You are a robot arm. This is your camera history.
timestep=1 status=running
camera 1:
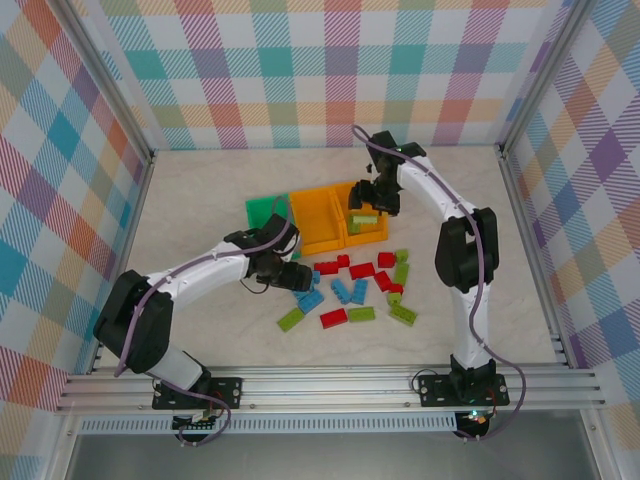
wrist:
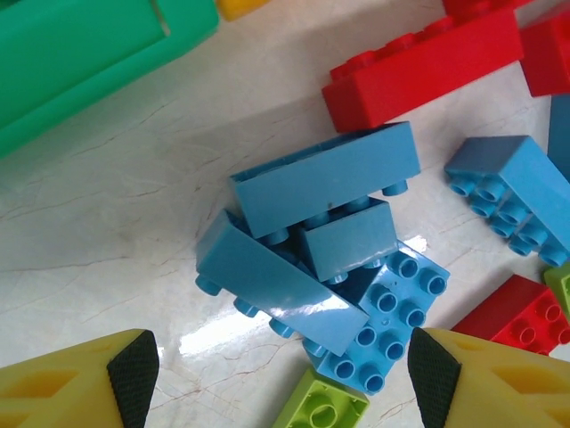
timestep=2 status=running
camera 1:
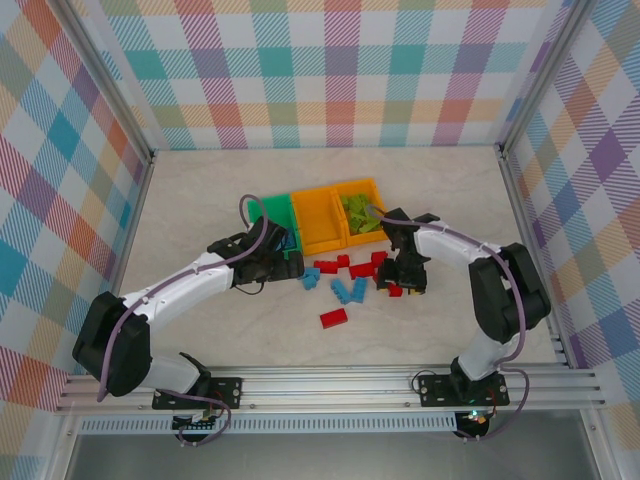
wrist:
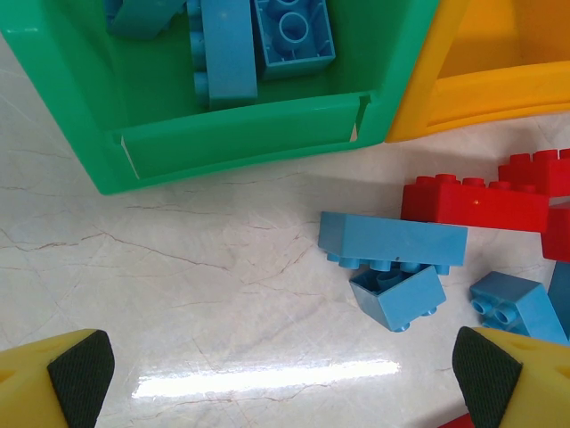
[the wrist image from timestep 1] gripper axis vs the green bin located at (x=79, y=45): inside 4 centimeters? No.
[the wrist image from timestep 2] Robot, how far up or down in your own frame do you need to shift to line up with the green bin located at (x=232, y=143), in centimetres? You need 3.9 centimeters up.
